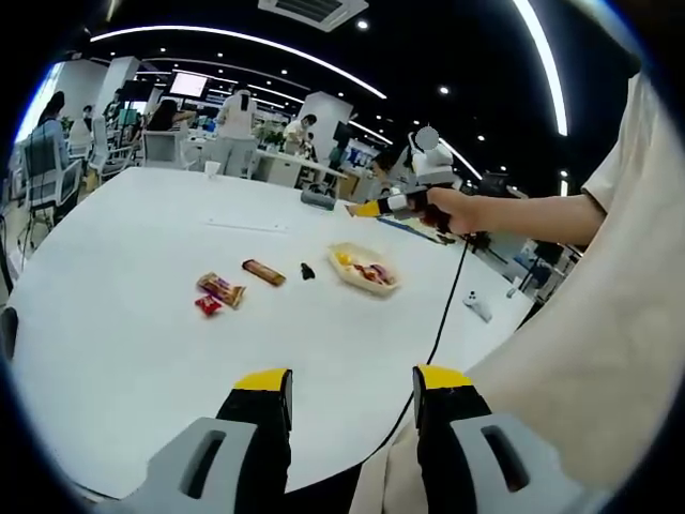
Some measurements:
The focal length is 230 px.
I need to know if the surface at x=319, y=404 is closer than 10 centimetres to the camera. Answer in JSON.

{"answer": false}

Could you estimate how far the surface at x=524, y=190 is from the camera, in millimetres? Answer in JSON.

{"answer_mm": 4398}

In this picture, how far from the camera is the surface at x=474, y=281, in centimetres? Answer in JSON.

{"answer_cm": 101.1}

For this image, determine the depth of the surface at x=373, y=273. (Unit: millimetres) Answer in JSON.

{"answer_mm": 580}

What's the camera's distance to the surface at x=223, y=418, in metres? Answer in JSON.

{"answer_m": 0.056}

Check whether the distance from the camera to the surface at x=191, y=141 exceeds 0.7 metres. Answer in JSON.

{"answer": true}

